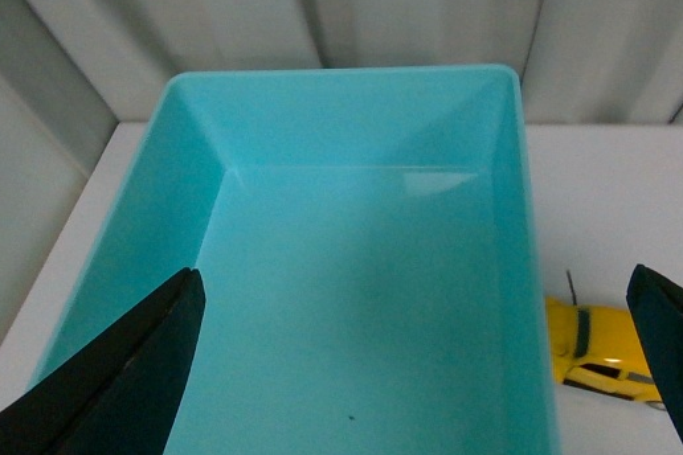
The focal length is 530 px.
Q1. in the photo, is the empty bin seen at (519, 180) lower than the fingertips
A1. no

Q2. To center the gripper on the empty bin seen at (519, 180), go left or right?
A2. right

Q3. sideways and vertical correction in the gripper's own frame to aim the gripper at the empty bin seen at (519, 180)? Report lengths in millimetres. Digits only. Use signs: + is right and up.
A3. 81, -89

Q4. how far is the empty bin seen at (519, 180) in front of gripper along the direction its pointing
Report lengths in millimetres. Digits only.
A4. 174

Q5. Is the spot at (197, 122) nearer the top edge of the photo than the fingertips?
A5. yes

